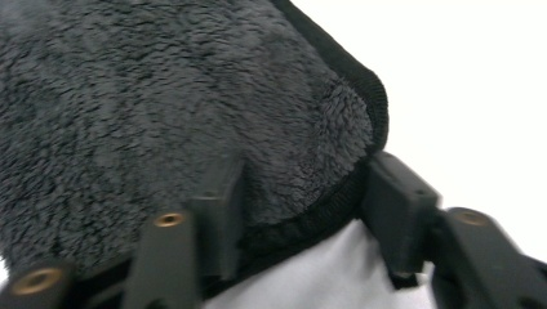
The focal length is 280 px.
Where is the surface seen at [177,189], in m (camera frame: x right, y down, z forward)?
(-0.029, 0.011, 0.086)

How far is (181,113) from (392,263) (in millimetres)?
79

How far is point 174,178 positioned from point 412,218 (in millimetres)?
68

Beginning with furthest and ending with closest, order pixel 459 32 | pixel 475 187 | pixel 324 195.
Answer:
1. pixel 459 32
2. pixel 475 187
3. pixel 324 195

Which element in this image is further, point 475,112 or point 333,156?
point 475,112

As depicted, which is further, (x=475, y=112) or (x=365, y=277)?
(x=475, y=112)

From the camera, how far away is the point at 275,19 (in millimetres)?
118

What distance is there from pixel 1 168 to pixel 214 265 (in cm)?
7.7

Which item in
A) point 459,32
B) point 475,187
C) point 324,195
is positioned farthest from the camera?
point 459,32

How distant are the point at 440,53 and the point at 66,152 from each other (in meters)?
0.16

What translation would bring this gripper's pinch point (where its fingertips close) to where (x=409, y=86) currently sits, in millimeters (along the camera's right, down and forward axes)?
(54, -39, 18)

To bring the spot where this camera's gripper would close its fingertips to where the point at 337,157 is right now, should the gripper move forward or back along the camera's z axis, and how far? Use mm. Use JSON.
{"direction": "back", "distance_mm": 25}

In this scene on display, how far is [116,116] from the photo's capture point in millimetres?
94

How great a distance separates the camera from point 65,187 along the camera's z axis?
8.6 centimetres

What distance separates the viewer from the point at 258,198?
8.6 cm

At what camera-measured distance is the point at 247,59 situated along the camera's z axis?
0.11 metres

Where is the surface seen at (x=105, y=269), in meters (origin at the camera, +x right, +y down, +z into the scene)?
(-0.037, 0.025, 0.061)

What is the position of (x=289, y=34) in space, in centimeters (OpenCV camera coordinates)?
(0.6, -4.5, 10.3)

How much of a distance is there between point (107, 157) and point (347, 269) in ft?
0.30

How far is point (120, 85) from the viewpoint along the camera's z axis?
9.9cm

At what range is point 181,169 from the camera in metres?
0.09

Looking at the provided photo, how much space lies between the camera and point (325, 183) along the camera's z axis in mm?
87

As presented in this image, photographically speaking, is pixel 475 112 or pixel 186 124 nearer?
pixel 186 124

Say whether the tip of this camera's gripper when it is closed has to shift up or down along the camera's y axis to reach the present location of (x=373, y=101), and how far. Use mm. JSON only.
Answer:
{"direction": "up", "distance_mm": 25}

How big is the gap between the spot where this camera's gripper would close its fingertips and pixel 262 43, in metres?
0.06

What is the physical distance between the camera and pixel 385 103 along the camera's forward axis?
0.09 m

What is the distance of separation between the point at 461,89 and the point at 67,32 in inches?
6.80
